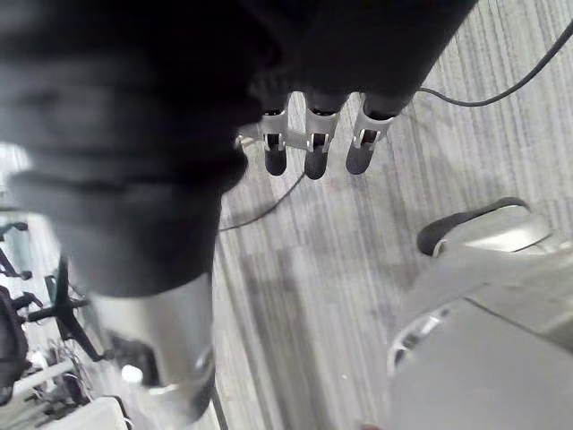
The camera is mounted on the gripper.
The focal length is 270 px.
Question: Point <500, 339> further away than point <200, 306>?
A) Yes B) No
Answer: A)

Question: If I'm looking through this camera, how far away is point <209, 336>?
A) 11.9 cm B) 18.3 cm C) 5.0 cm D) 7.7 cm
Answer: D)

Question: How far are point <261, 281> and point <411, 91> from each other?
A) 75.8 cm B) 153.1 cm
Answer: A)

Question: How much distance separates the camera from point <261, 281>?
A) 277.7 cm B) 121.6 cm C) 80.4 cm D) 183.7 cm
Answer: C)

